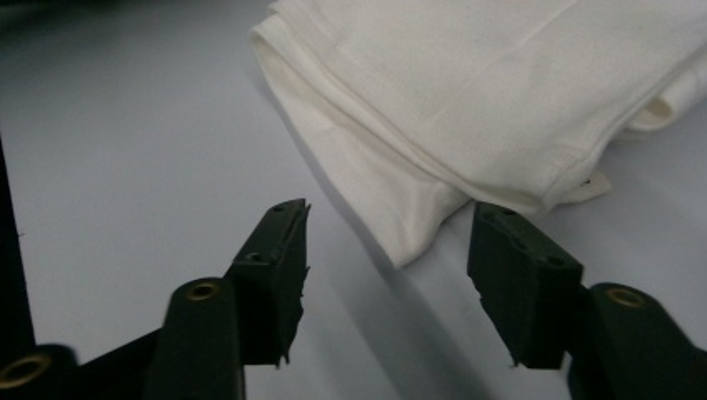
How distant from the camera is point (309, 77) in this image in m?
0.148

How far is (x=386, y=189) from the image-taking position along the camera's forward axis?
0.428ft

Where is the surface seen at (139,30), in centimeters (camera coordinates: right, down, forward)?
(-12.8, -10.1, 21.5)

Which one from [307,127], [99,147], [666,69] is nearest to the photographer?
[666,69]

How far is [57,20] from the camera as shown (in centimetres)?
23.6

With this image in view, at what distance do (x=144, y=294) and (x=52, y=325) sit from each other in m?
0.038

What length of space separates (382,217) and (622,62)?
8.5 centimetres

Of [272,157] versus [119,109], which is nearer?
[272,157]

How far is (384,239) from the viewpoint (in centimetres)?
12.2

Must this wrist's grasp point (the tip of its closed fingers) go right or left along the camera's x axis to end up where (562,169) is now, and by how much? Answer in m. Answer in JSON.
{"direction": "right", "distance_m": 0.044}

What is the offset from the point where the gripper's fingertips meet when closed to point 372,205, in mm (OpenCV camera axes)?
(-2, -4, 16)

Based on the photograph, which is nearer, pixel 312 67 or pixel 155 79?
pixel 312 67

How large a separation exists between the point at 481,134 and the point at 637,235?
6.1 cm

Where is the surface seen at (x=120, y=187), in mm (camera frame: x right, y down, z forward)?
(-106, -6, 165)

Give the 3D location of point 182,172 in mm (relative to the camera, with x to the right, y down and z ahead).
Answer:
(-76, -12, 162)

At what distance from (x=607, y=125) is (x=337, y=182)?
0.279 ft

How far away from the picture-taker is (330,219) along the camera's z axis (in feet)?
0.456

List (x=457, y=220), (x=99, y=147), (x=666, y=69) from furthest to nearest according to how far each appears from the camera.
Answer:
1. (x=99, y=147)
2. (x=457, y=220)
3. (x=666, y=69)

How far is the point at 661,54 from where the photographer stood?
0.333 ft

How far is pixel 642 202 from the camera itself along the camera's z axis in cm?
12.2

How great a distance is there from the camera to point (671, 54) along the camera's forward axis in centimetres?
10.0

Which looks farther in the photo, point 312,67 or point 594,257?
point 312,67

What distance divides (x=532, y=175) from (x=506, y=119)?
3.0cm

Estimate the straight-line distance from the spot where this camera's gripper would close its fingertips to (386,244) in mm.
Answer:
12

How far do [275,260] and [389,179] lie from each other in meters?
0.071

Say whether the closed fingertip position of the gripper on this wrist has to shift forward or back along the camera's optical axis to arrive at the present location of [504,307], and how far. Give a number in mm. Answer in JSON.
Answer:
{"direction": "back", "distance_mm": 34}

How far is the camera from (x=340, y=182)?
0.137 meters
